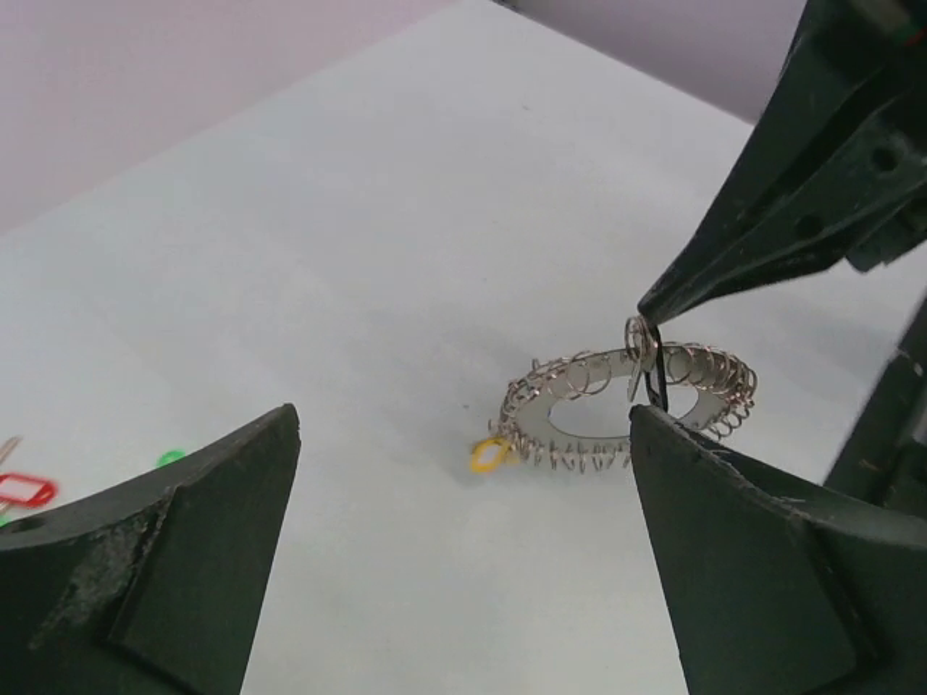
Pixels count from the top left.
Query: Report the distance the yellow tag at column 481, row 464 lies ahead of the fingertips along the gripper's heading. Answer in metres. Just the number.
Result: 0.115
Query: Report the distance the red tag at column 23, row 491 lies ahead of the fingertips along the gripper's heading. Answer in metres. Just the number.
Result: 0.098
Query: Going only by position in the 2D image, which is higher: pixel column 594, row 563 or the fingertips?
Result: the fingertips
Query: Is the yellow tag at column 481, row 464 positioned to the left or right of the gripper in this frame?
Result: right
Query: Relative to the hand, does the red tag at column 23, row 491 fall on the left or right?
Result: left
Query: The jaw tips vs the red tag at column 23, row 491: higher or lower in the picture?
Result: higher
